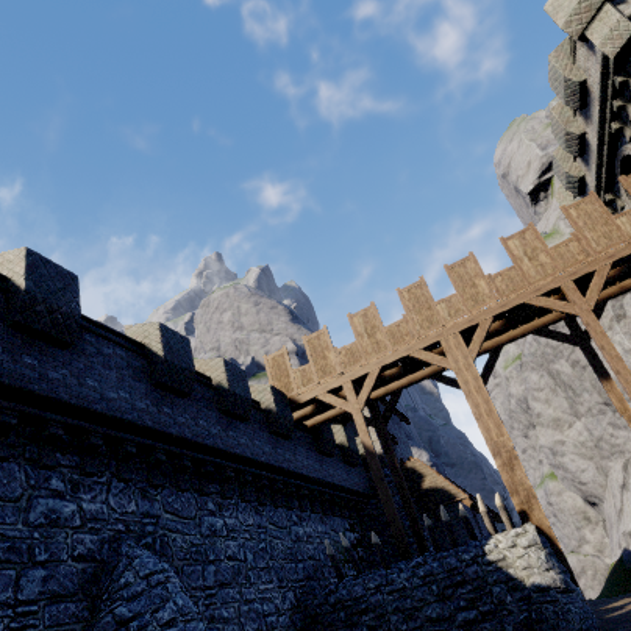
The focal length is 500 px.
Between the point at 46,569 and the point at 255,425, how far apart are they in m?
9.10

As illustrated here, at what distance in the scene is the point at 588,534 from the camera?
2023 inches

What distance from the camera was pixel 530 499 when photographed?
14354mm

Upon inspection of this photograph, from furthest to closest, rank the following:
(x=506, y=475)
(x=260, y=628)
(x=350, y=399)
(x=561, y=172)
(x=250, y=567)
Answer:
(x=561, y=172), (x=350, y=399), (x=506, y=475), (x=250, y=567), (x=260, y=628)

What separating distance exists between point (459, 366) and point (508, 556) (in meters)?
6.08

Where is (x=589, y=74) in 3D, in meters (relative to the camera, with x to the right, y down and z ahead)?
(8.95, -7.79, 17.59)

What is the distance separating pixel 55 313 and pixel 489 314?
13250 millimetres

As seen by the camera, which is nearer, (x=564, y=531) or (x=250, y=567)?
(x=250, y=567)

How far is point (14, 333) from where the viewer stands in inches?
379

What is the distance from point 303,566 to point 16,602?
1063cm

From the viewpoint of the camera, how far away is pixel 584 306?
1602cm

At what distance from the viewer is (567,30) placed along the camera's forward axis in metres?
16.6

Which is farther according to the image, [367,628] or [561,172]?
[561,172]

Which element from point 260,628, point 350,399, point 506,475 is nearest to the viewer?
point 260,628

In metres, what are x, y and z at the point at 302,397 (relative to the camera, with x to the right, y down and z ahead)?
(-0.53, 3.23, 19.03)

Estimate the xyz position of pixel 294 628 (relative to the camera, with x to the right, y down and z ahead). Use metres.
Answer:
(-0.64, 9.41, 14.10)

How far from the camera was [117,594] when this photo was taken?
883 cm

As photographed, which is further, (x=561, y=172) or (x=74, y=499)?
(x=561, y=172)

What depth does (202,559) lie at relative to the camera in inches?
472

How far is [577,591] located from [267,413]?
10.7 m

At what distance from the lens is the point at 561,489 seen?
181 feet

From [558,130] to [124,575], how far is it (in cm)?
2167

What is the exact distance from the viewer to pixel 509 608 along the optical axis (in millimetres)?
12654
